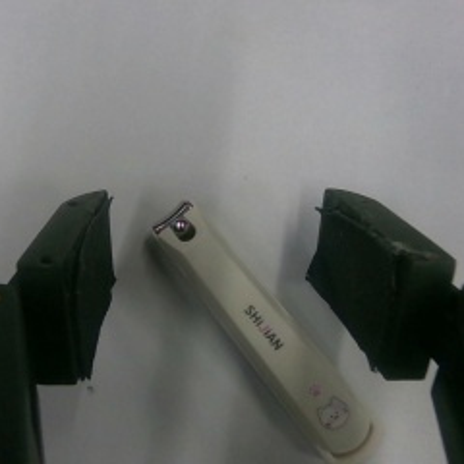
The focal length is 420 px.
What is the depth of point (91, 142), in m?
0.113
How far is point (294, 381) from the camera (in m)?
0.091
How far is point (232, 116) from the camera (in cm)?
11.3
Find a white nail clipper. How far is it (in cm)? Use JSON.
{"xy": [300, 376], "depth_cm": 9.1}
